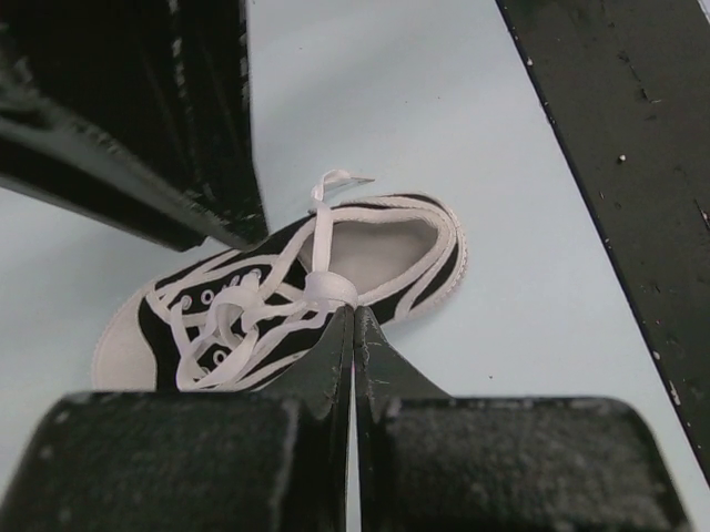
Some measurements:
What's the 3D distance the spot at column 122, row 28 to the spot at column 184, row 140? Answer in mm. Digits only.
29
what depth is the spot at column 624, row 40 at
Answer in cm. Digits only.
29.1
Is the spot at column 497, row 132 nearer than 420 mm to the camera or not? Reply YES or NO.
YES
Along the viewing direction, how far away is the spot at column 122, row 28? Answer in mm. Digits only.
99
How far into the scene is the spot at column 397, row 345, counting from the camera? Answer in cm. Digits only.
28.6
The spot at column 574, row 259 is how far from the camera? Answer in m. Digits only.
0.283
